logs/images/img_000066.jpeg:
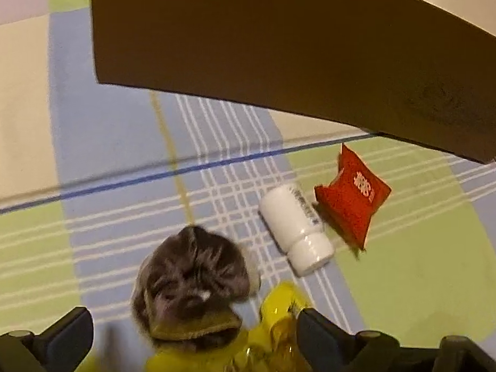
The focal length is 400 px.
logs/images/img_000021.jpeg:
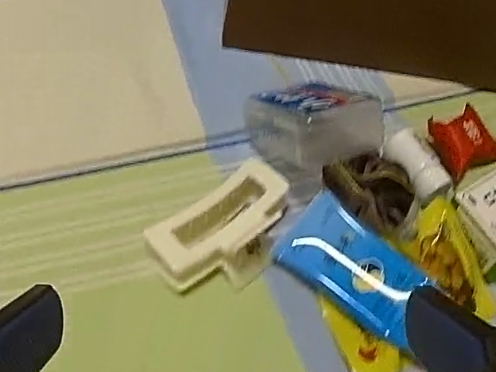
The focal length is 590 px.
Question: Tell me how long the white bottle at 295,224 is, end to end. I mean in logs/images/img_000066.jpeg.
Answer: Probably 1.9 inches.

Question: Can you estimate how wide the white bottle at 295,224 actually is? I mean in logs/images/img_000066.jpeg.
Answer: 1.1 inches wide.

